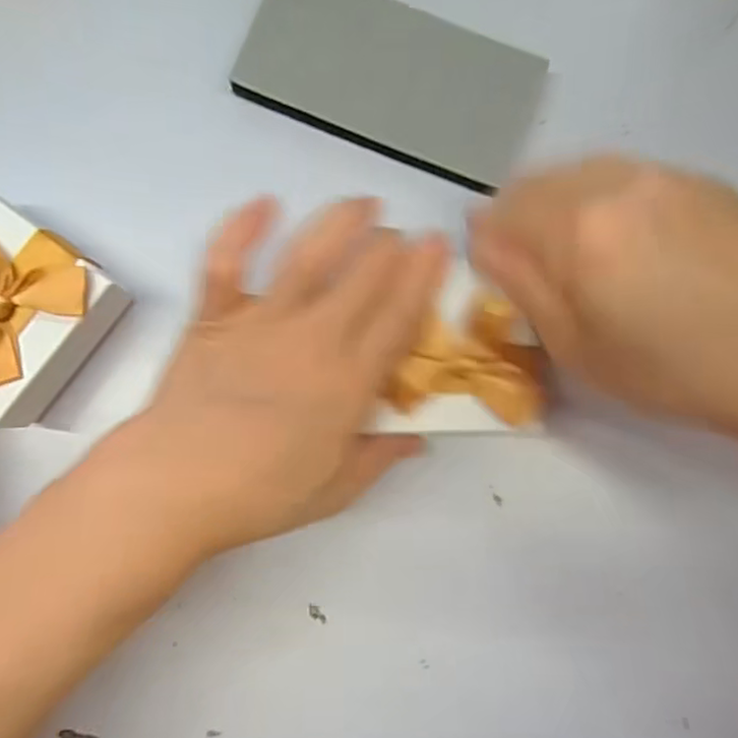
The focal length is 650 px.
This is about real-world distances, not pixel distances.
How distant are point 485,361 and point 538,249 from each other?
5.5 centimetres

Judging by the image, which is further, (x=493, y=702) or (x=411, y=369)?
(x=493, y=702)

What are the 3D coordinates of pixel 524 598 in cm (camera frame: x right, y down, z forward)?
(6.8, 10.0, 28.8)

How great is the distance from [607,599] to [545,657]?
0.037m

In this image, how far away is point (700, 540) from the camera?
0.298 m

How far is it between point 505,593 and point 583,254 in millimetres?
162

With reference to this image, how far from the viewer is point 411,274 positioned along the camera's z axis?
24.4cm

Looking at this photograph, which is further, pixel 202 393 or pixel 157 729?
pixel 157 729

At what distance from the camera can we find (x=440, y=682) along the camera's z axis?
0.915 feet

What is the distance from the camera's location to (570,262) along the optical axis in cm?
19.8

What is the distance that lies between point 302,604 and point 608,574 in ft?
0.445

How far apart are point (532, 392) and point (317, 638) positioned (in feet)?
0.450

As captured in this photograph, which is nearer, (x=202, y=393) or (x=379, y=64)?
(x=202, y=393)

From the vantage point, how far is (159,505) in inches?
8.10

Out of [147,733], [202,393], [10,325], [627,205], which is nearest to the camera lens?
[627,205]

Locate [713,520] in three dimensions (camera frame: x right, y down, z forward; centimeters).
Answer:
(15.7, 6.9, 29.9)

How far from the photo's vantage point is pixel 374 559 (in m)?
0.284

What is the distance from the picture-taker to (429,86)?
0.922ft

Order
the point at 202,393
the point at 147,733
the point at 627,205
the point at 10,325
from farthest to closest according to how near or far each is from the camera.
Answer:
1. the point at 147,733
2. the point at 10,325
3. the point at 202,393
4. the point at 627,205

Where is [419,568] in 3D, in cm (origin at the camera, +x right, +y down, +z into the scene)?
(2.2, 8.6, 28.3)

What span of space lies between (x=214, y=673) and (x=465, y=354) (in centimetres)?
16.8

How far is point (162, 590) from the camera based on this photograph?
0.210 m

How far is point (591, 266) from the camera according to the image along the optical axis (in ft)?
0.632
